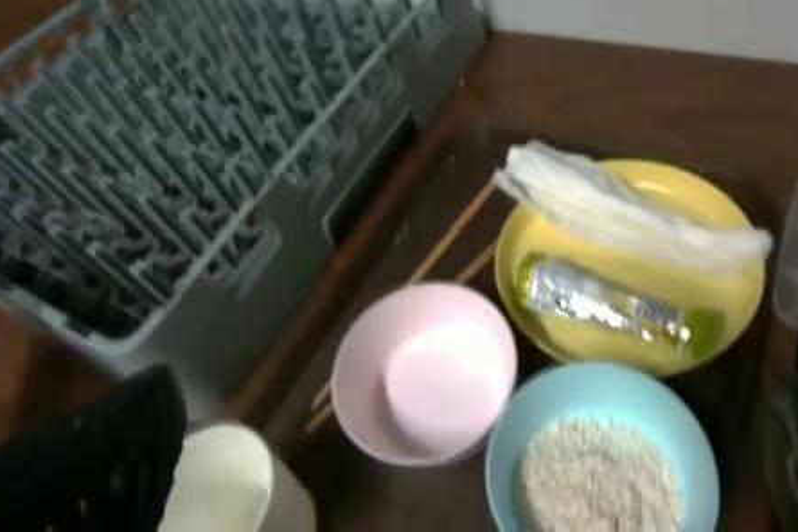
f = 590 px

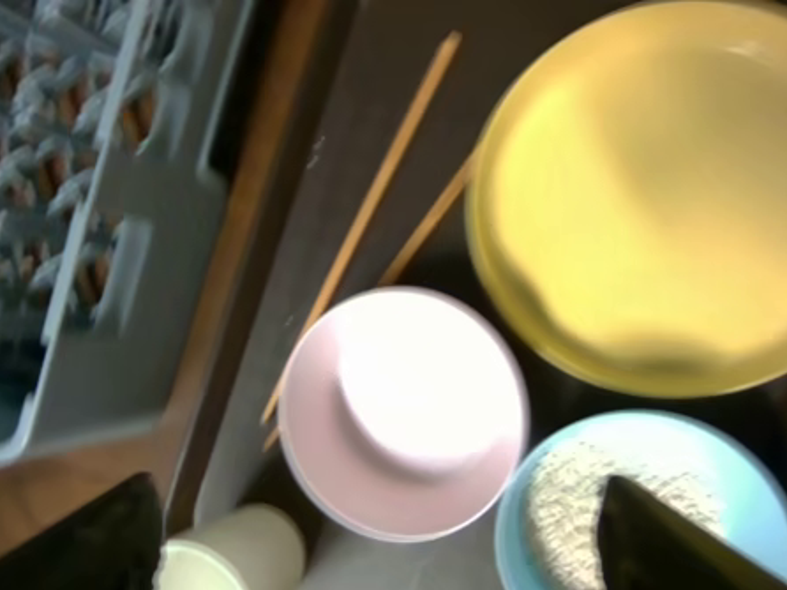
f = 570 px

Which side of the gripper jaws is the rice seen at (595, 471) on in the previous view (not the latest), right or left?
right

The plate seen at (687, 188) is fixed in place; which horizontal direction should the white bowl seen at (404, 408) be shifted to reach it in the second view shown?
right

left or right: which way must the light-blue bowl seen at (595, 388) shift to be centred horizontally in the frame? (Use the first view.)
left

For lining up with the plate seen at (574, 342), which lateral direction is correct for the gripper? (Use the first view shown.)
right

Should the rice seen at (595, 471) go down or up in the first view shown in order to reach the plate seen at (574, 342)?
up

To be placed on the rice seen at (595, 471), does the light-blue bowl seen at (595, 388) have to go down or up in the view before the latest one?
down

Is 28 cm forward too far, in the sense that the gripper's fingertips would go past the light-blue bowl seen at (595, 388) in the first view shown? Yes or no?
yes

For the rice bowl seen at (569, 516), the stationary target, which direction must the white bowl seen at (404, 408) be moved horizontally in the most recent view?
right

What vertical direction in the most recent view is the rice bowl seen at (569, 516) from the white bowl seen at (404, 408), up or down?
down

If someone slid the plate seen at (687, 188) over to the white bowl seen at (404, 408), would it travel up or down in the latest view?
down

